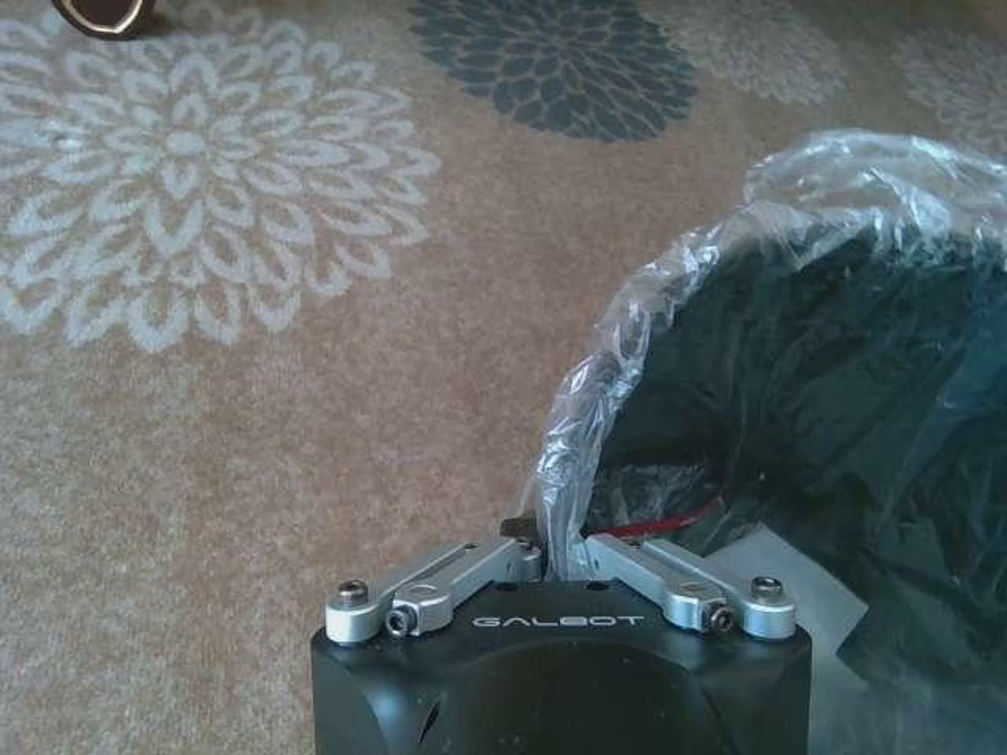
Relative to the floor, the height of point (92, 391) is 0.0 cm.
